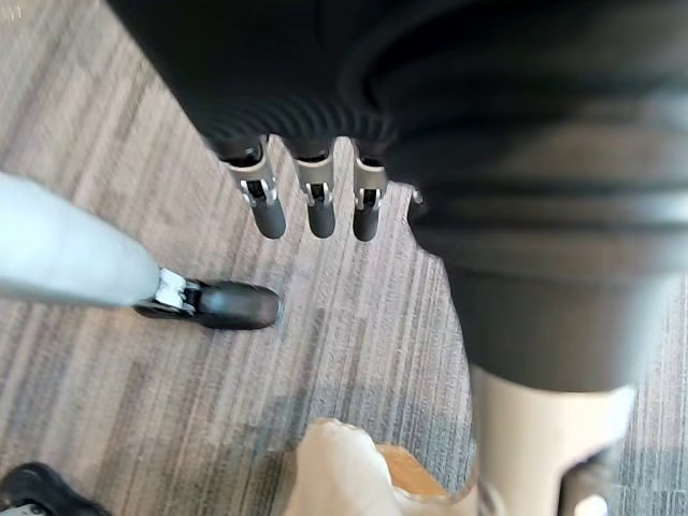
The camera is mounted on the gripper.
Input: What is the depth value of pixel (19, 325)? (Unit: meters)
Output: 0.432 meters
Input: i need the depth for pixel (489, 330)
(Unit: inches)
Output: 2.7 inches
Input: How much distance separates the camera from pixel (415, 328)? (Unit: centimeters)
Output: 51.6 centimeters
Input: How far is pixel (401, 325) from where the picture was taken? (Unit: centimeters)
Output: 51.3 centimeters
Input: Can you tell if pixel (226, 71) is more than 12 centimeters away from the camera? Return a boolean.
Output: false
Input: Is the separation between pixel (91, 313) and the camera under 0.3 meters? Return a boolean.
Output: false
